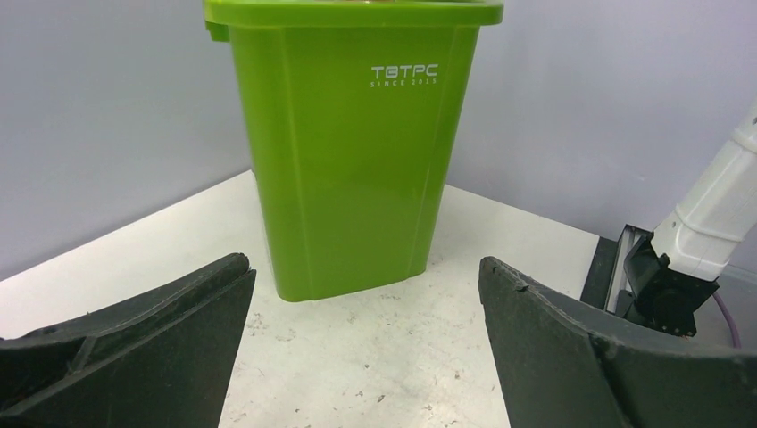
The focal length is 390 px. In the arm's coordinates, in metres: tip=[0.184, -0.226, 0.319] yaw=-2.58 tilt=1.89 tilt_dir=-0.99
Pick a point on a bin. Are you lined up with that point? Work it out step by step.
Bin: pixel (353, 67)
Going straight down, the gripper lands: below the image
Offset right in the image ≈ -0.023 m
Offset up in the image ≈ 0.278 m
Image right, in the arm's axes = (cos(yaw), sin(yaw)) = (cos(-2.58), sin(-2.58)) = (-0.846, -0.533)
Image up, in the arm's axes = (-sin(yaw), cos(yaw)) = (0.533, -0.846)
Move = offset right × image right + offset up × image up = -0.023 × (-0.846, -0.533) + 0.278 × (0.533, -0.846) = (0.168, -0.223) m
New position = tip + move = (0.184, -0.226) + (0.168, -0.223) = (0.352, -0.449) m
Length of the move = √(0.168² + (-0.223)²) = 0.279 m
Lined up (within 0.02 m)? 0.279 ≥ 0.02, so no
